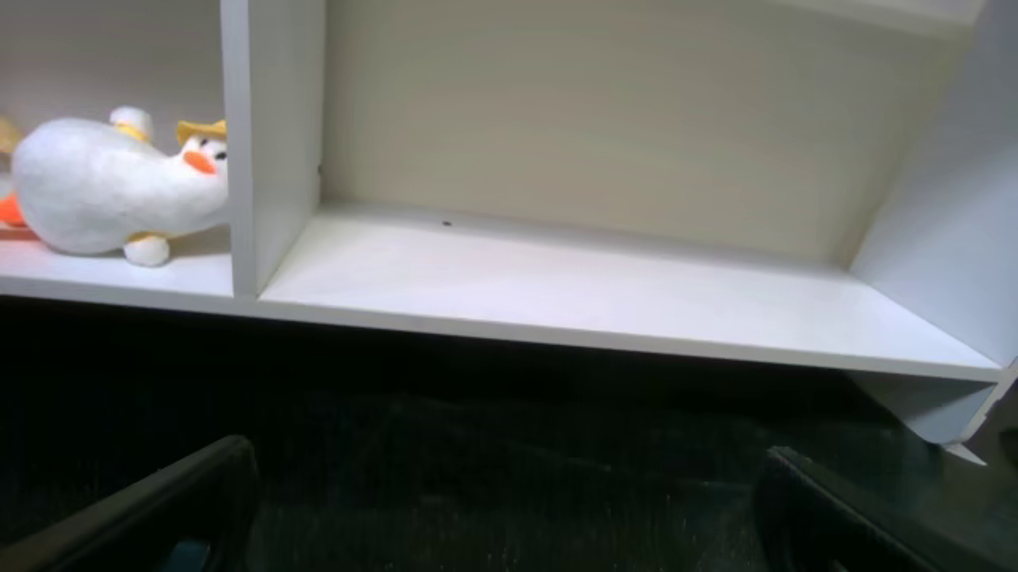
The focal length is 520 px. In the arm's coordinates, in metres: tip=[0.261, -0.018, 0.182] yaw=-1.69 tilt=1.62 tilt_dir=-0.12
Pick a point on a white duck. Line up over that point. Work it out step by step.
White duck: pixel (112, 196)
Spot straight below the gripper: below the image
Offset right in the image ≈ -0.222 m
Offset up in the image ≈ 0.207 m
Image right, in the arm's axes = (cos(yaw), sin(yaw)) = (cos(-1.69), sin(-1.69)) = (-0.119, -0.993)
Image up, in the arm's axes = (-sin(yaw), cos(yaw)) = (0.993, -0.119)
Move = offset right · image right + offset up · image up = -0.222 · (-0.119, -0.993) + 0.207 · (0.993, -0.119) = (0.232, 0.196) m
Goal = tip + move = (0.261, -0.018) + (0.232, 0.196) = (0.493, 0.178) m
Distance to move = √(0.232² + 0.196²) = 0.304 m
Lined up already (within 0.02 m)? 0.304 ≥ 0.02, so no
